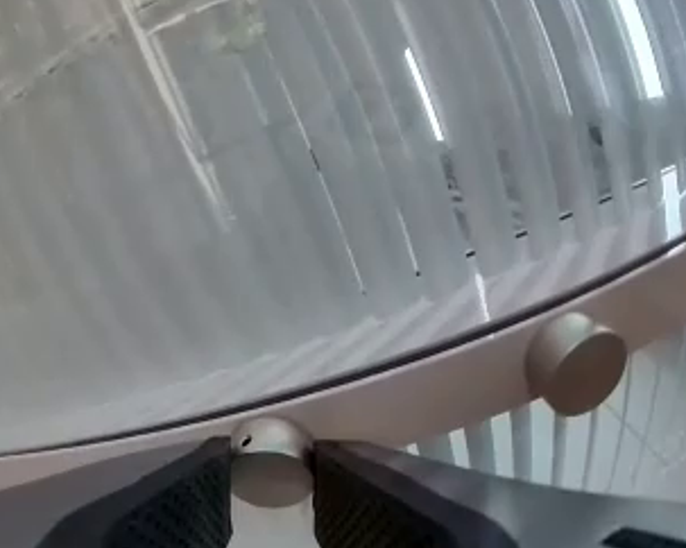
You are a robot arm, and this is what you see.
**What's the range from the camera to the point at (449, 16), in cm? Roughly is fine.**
Approximately 11cm.

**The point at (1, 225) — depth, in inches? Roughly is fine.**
Looks like 4in.

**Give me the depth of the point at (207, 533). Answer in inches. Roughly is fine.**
Roughly 3in.

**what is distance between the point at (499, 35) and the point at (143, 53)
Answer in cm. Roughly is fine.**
Somewhere around 13cm.

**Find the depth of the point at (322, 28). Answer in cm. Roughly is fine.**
I'd say 10cm.

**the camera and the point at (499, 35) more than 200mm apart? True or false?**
False

